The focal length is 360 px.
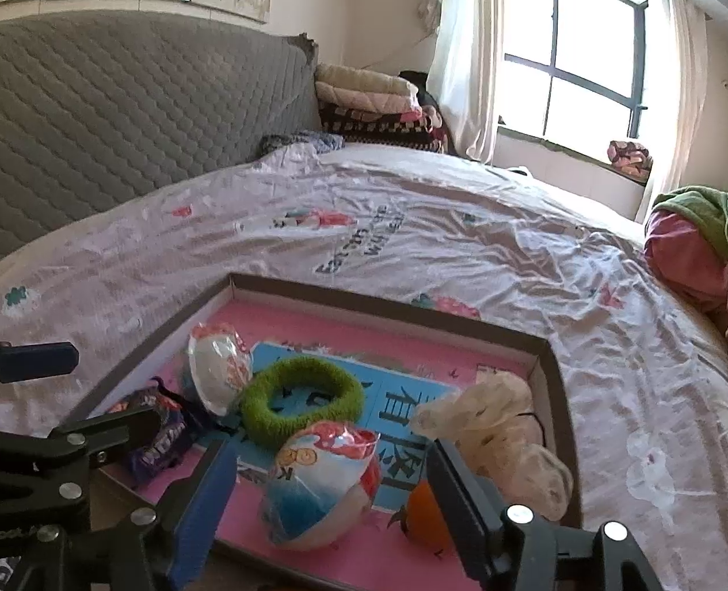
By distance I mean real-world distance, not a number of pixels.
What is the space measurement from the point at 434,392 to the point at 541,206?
885 millimetres

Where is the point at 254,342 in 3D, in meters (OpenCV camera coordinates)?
(-0.091, 0.038, 0.283)

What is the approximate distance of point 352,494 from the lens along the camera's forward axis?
0.13 m

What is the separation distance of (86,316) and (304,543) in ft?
1.06

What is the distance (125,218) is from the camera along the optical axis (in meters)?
0.52

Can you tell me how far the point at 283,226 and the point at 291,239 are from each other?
0.05 meters

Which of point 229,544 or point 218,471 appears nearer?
point 218,471

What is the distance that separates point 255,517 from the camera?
152 mm

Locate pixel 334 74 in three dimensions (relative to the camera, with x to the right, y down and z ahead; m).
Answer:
(-0.121, -1.154, 1.564)

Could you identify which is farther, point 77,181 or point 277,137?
point 277,137

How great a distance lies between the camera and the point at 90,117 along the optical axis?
0.54 metres

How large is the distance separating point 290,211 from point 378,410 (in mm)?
412

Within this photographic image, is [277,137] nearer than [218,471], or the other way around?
[218,471]

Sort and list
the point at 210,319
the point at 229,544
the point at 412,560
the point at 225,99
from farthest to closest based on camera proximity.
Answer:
1. the point at 225,99
2. the point at 210,319
3. the point at 412,560
4. the point at 229,544

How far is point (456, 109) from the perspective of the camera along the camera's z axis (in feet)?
7.00

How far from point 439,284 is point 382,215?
21.9 cm

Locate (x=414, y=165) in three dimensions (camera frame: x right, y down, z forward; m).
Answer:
(0.175, -0.444, 1.140)

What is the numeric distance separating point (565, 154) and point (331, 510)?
286.2cm

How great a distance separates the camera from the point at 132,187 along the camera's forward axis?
704mm

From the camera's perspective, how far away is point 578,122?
8.211 feet

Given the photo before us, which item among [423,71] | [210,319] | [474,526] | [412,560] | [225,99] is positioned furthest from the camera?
[423,71]

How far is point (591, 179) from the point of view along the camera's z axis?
2211mm

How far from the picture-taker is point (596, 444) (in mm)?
213
